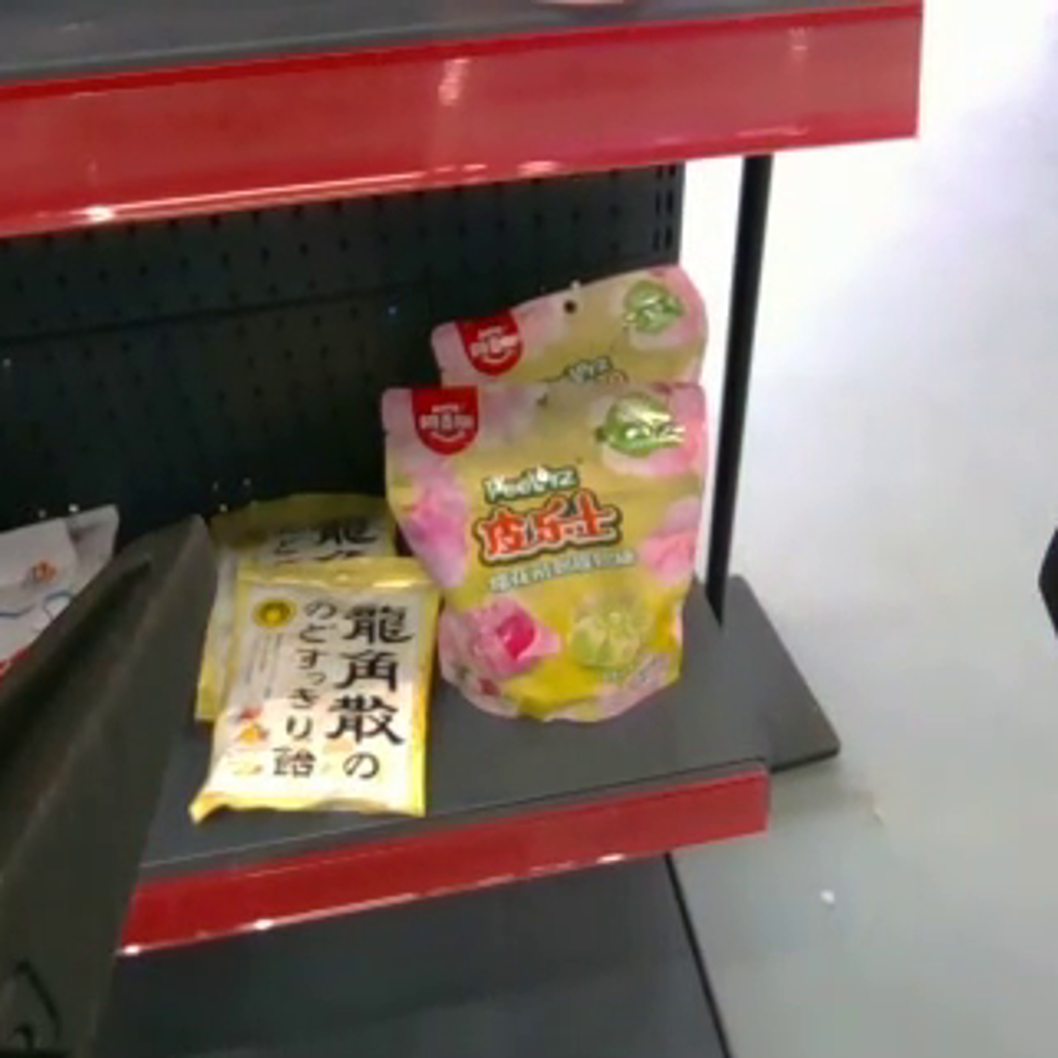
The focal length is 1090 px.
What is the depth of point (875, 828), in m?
1.174
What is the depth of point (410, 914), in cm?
100.5
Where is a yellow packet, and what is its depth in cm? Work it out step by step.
Position in the image: (321, 730)
Endpoints: (230, 686), (427, 699)
Size in pixels = √((427 − 230)² + (699 − 686)²) = 197 px
Real size ≈ 11.9 cm
Depth = focal length × real size / size in pixels = 1090 × 11.9 / 197 = 65.8 cm
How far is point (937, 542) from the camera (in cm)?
146.2
